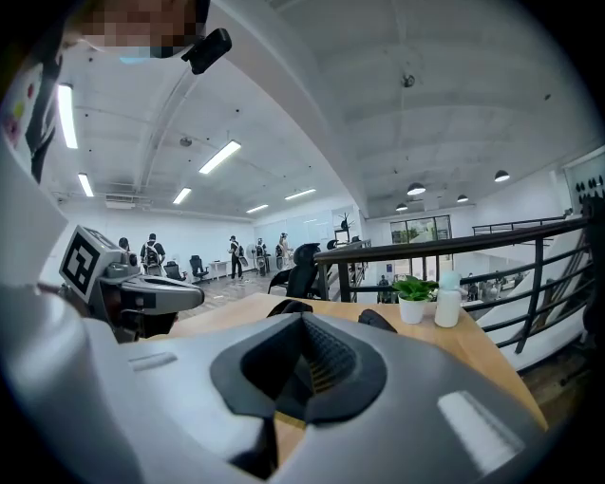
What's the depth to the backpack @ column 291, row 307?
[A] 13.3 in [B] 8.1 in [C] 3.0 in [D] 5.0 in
[A]
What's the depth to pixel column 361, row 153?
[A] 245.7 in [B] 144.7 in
[B]
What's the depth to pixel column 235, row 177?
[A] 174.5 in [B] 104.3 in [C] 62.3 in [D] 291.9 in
[A]
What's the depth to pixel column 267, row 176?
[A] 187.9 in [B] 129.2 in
[A]
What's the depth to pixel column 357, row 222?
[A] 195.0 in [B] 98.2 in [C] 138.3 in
[A]
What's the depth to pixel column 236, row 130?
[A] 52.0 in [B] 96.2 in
[B]
